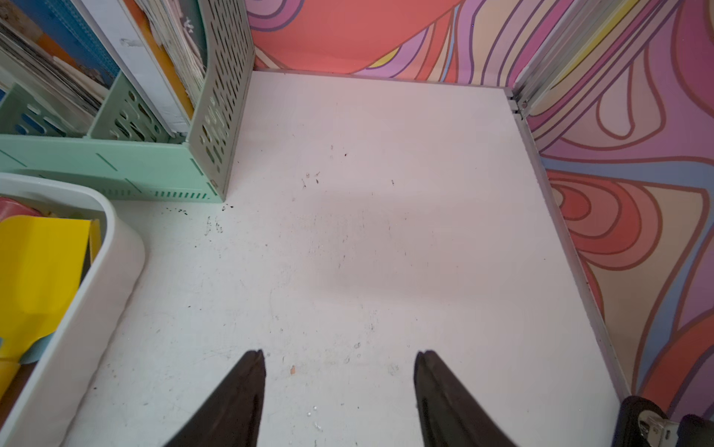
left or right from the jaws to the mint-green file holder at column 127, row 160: Left
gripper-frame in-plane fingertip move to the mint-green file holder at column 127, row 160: 20.2 cm left; 3.3 cm up
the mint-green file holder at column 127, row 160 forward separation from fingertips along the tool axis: 16.6 cm
